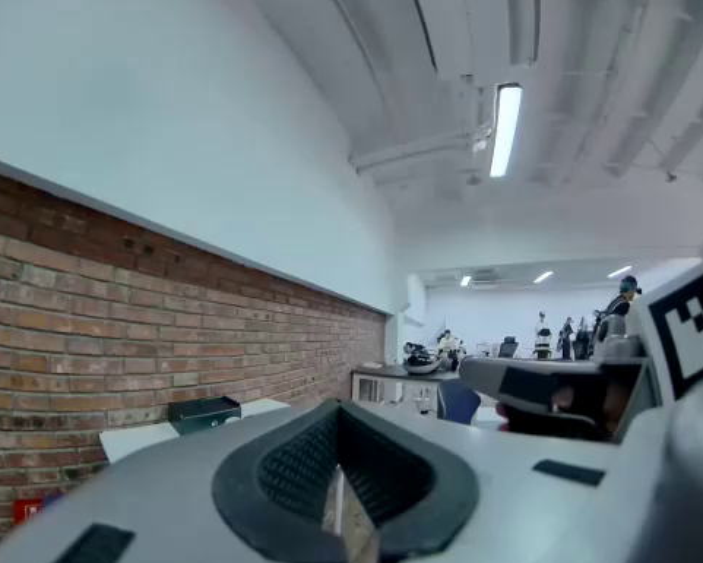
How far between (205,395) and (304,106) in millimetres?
1928

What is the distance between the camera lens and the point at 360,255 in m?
2.197

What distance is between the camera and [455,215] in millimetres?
3545

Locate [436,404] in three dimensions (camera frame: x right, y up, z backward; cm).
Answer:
(136.4, -193.2, -312.7)

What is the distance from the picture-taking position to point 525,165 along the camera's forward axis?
254.2 cm

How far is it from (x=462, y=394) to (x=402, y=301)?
212.1cm

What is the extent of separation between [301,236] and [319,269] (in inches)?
10.42

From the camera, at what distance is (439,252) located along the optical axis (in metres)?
3.527

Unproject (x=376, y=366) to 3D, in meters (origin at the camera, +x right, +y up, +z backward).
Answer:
(0.295, -0.984, -2.462)

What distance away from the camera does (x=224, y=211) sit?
31.25 inches

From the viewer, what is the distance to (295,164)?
4.183 ft

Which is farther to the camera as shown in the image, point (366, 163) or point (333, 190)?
point (366, 163)

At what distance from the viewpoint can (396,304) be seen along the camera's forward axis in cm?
349.1

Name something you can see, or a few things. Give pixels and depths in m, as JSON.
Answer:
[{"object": "ceiling light", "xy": [504, 130], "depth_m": 1.684}]

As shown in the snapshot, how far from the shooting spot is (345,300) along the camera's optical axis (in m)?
2.136

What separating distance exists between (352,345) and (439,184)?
2637 millimetres

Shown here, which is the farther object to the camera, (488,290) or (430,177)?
(488,290)

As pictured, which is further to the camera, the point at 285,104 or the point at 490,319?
the point at 490,319
